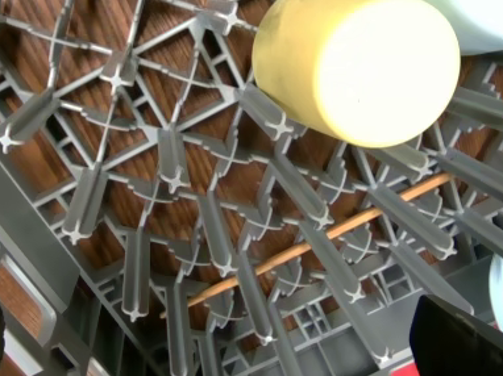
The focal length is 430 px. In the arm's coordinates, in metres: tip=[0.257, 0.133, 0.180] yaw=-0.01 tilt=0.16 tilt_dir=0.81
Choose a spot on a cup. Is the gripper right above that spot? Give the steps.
Cup: at (357, 61)
Where the gripper would land: (177, 143)
Offset right in the picture ≈ 0.063 m
Offset up in the picture ≈ 0.049 m
Picture right, in the arm's axes = (cos(yaw), sin(yaw)) = (cos(-0.01), sin(-0.01)) = (1.000, -0.010)
Picture up, in the arm's axes = (-sin(yaw), cos(yaw)) = (0.010, 1.000)
Move = offset right × picture right + offset up × picture up = 0.063 × (1.000, -0.010) + 0.049 × (0.010, 1.000) = (0.063, 0.048) m
New position = tip + move = (0.257, 0.133) + (0.063, 0.048) = (0.320, 0.181) m
Length of the move = √(0.063² + 0.048²) = 0.079 m
Lined up (within 0.02 m)? 0.079 ≥ 0.02, so no
